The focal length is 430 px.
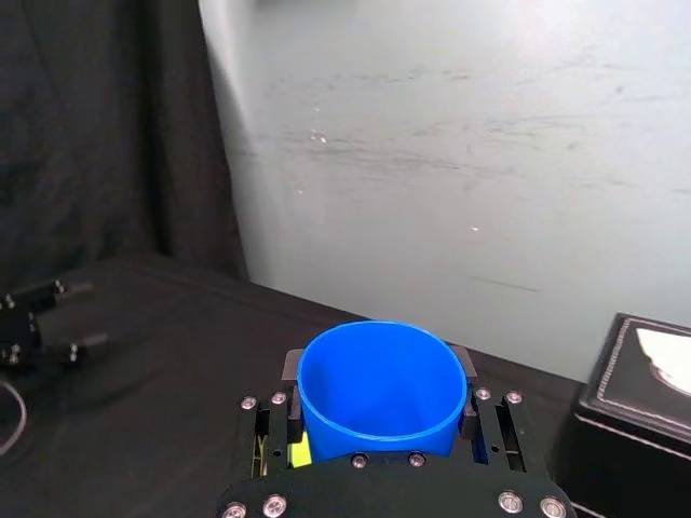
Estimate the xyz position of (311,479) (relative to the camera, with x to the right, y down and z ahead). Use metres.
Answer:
(-0.011, 0.059, 0.117)

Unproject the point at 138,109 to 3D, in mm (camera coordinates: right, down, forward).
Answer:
(-404, -300, 808)

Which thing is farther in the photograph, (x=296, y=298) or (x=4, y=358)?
(x=296, y=298)

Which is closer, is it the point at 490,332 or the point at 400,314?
the point at 490,332

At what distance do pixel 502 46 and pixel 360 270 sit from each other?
479 mm

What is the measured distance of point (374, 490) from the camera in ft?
0.373

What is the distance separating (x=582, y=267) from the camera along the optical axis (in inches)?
24.07

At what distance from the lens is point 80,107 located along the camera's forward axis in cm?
73.9

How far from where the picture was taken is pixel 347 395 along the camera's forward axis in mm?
192

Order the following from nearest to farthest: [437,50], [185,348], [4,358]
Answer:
[4,358] → [185,348] → [437,50]

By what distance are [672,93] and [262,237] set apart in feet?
2.727

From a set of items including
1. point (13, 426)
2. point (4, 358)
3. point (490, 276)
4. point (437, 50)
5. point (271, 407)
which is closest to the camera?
point (271, 407)

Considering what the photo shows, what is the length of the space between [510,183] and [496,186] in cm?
2.2

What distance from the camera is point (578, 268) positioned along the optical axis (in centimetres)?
61.5

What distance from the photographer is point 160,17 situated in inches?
30.96

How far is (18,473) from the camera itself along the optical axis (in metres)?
0.361

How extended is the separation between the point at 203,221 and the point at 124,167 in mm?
183

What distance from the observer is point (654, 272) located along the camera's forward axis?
0.556m

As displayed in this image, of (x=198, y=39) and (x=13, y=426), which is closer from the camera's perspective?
(x=13, y=426)

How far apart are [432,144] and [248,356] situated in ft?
1.449

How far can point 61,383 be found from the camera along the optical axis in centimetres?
47.3

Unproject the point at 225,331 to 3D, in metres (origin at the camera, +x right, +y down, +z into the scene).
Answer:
(-0.161, 0.086, 0.549)

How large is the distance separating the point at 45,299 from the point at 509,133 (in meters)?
0.605
